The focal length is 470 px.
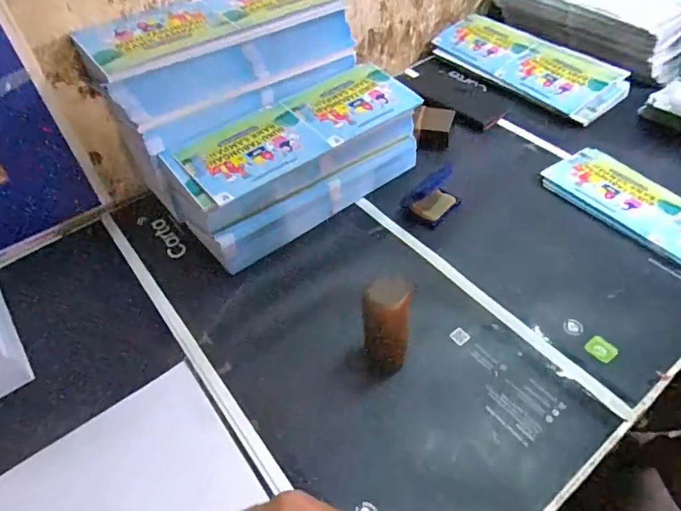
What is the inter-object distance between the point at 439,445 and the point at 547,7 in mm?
849

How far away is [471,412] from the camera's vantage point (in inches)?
17.72

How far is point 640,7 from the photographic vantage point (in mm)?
801

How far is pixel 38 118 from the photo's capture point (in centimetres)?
61.2

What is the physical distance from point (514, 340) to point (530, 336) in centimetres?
1.8

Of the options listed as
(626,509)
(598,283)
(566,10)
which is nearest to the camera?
(598,283)

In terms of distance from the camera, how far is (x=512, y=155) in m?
0.711

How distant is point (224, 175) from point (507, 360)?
1.213 feet

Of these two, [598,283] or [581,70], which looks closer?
[598,283]

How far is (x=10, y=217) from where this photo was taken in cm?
63.4

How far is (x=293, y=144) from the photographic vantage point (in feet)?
1.891

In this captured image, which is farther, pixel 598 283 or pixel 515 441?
pixel 598 283

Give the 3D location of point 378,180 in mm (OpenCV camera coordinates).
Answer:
(55, -108, 677)

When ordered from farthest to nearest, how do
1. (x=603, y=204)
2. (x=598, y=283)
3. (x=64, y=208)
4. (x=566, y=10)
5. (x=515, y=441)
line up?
(x=566, y=10)
(x=64, y=208)
(x=603, y=204)
(x=598, y=283)
(x=515, y=441)

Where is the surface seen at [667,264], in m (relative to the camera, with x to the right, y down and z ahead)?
(0.382, 0.010, 0.551)

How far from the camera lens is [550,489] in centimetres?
39.7

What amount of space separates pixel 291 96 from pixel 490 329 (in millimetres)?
400

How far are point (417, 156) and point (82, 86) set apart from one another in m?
0.465

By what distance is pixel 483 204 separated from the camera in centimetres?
64.1

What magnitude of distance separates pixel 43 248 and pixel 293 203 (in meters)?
0.377

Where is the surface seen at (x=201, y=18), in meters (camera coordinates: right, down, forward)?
(-0.170, -0.289, 0.576)

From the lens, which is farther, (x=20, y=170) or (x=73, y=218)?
(x=73, y=218)

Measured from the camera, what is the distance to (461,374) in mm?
478
